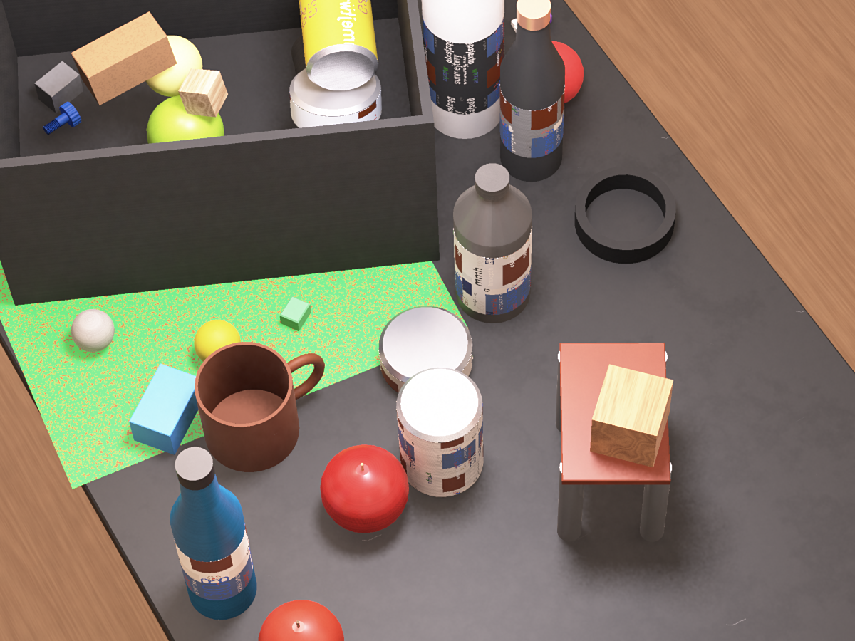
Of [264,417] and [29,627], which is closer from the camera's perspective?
[264,417]

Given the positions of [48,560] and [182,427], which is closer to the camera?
[182,427]

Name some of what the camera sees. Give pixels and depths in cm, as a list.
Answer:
- ball (214, 337): 220.3 cm

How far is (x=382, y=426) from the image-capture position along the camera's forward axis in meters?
2.199

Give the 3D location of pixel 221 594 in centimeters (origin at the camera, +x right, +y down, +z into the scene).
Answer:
(-17.5, 23.2, 206.0)

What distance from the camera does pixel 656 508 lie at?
2.078 m

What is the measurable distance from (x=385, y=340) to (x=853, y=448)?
431mm

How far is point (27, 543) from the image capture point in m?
3.192

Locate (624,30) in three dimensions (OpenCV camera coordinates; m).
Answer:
(0.292, -0.429, 3.607)

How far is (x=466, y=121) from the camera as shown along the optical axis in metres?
2.338

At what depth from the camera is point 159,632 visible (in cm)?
312.1

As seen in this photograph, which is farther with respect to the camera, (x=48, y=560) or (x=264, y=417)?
(x=48, y=560)

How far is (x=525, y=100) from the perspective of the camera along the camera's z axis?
222.5 centimetres

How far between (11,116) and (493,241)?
0.510m

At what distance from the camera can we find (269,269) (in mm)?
2271

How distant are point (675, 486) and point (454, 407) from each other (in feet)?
0.735

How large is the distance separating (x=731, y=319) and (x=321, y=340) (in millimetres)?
379

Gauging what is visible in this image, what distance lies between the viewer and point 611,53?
11.764ft
